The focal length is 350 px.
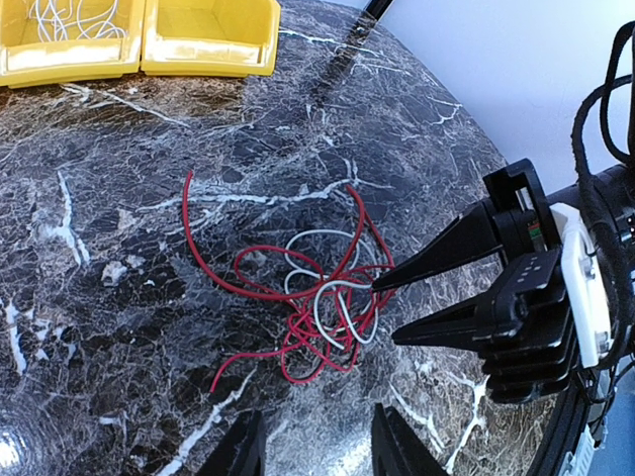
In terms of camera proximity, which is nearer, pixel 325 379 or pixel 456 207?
pixel 325 379

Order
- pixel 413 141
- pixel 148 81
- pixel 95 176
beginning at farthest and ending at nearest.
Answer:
pixel 413 141
pixel 148 81
pixel 95 176

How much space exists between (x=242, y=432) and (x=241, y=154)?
217mm

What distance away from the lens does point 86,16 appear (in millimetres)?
249

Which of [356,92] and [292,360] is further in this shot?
[356,92]

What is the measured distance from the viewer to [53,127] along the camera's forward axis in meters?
0.19

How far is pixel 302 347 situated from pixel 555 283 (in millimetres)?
159

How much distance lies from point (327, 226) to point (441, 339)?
12.8cm

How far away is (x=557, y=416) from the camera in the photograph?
292mm

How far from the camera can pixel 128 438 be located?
5.34 inches

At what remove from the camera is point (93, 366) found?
14.5 centimetres

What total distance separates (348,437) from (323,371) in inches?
1.80

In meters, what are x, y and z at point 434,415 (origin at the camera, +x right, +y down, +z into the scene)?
(0.087, 0.132, 0.225)

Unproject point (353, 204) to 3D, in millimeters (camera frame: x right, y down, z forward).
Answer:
(30, -28, 292)

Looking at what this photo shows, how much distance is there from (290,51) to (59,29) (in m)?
0.27

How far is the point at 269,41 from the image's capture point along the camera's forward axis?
27.0 cm

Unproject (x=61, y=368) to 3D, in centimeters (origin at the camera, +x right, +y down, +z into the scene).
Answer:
(-13.1, 6.7, 13.5)

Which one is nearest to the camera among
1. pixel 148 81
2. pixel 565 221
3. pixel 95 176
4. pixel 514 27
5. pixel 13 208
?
pixel 565 221

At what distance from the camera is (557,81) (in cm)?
48.2

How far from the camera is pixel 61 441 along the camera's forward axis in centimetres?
11.7

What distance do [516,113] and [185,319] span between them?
2.158 ft

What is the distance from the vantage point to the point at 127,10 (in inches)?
7.67
